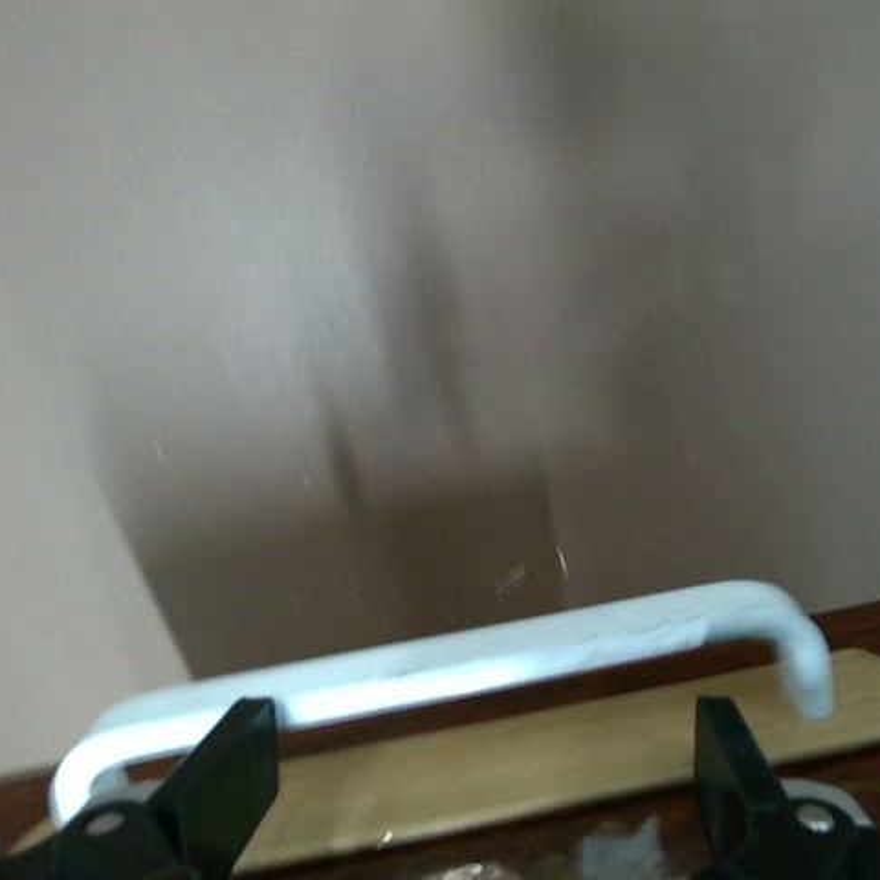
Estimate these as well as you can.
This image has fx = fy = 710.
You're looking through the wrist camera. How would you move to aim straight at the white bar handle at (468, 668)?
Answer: left by 3 mm, up by 17 mm
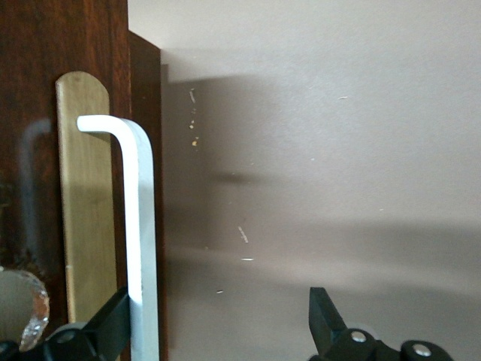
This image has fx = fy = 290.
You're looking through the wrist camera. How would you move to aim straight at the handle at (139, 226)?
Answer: left by 37 mm, up by 46 mm
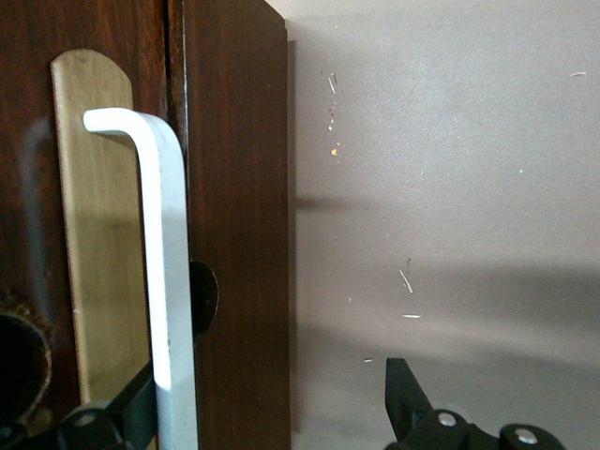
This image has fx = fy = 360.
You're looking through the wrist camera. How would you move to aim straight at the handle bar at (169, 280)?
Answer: left by 34 mm, up by 49 mm
